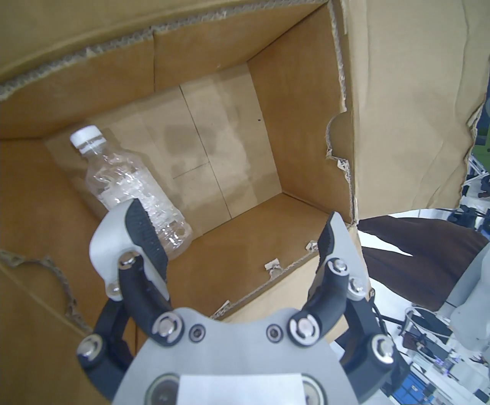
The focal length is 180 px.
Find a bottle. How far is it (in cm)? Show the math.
Pixel: (118, 176)
Opposite edges: (74, 132), (185, 249)
Size in pixels = √((185 − 74)² + (249 − 132)²) = 161 px
Actual size ≈ 19.5 cm
Distance from the camera = focal length × actual size ÷ size in pixels = 180 × 19.5 ÷ 161 = 21.8 cm
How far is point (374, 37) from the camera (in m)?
0.14
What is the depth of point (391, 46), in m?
0.14
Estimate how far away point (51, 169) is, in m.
0.18
